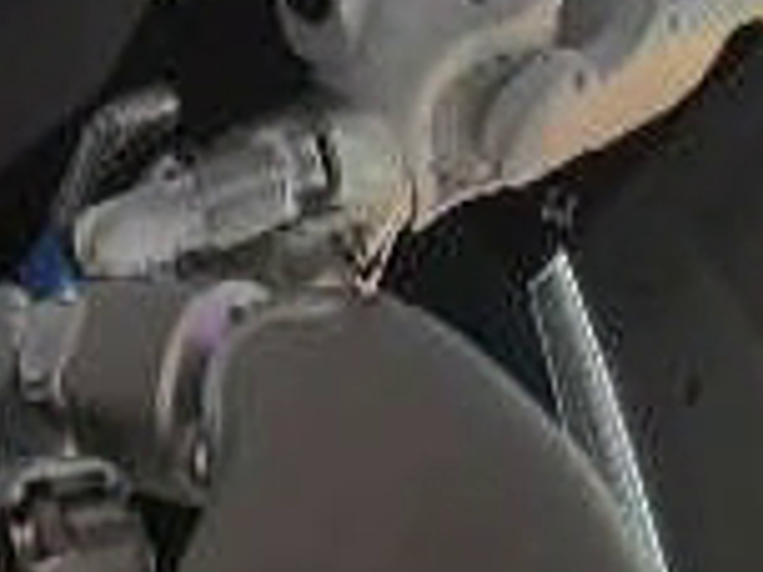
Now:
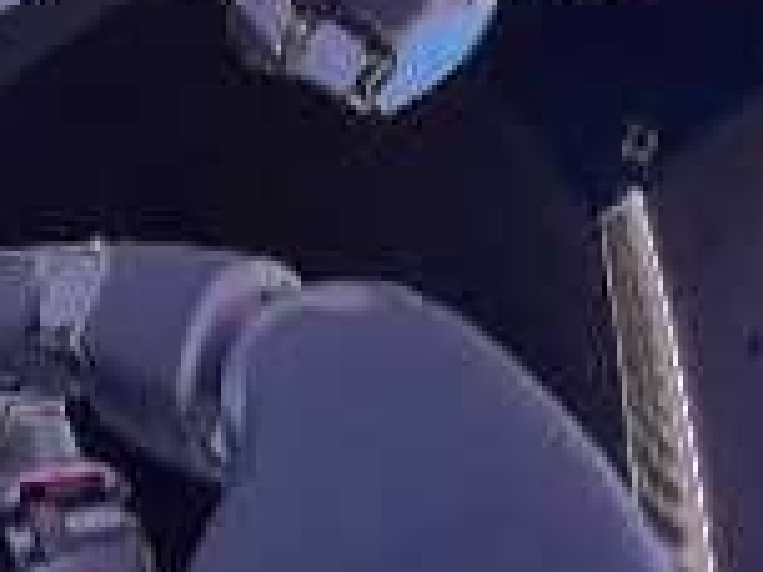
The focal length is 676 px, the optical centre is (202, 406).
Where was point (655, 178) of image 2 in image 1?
[578, 236]
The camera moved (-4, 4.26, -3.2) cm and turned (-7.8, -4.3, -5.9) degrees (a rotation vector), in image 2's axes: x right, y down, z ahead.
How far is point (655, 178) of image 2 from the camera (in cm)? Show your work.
Match in image 1: (578, 236)
Lens distortion: too large to triangulate
Depth ≈ 229.7 cm
